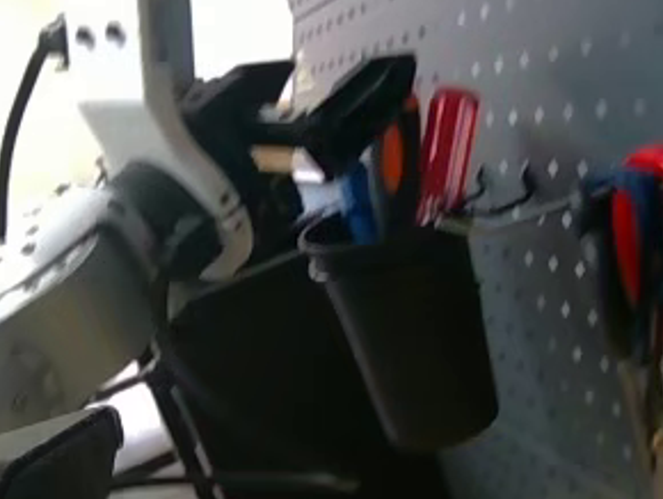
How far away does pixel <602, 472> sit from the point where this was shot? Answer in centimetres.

44.9 cm.

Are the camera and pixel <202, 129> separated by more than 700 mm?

nope

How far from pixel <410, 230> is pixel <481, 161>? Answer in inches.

My estimate is 2.7 in.

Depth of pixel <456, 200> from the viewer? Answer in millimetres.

414 mm.

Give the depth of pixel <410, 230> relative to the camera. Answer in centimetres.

About 40.2 cm.

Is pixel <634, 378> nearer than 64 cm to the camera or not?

yep

